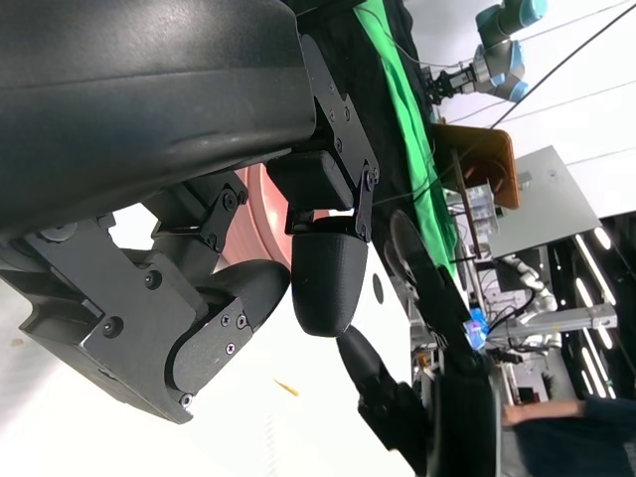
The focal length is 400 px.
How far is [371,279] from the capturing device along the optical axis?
710 millimetres

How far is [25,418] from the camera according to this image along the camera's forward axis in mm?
166

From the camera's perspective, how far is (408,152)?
3.099 ft

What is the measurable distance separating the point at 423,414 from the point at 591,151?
2499 mm

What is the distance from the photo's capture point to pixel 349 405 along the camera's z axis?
1.576ft

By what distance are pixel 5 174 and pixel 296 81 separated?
0.06m

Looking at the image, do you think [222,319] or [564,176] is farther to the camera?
[564,176]

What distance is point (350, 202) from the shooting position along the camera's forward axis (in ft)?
0.44

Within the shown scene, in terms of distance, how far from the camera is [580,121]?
2092 millimetres

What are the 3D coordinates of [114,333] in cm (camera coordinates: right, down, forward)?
(-4.2, 1.9, 7.8)

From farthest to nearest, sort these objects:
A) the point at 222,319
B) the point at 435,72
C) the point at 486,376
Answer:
the point at 435,72 → the point at 486,376 → the point at 222,319

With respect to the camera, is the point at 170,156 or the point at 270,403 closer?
the point at 170,156

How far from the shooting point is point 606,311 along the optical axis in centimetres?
253.4

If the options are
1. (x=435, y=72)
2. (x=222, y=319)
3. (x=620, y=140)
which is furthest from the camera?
(x=620, y=140)

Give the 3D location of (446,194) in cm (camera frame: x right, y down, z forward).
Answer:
(38.3, -13.8, 122.6)

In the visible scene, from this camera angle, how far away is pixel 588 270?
3671mm

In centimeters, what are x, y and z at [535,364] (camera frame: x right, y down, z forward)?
(224.3, 133.6, 414.5)

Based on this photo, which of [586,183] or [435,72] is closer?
[435,72]

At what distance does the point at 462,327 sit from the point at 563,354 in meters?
4.69

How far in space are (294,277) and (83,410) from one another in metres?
0.14

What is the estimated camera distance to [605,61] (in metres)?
1.90

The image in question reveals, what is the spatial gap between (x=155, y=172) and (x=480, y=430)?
7.92 inches

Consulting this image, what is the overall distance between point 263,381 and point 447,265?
0.88 metres
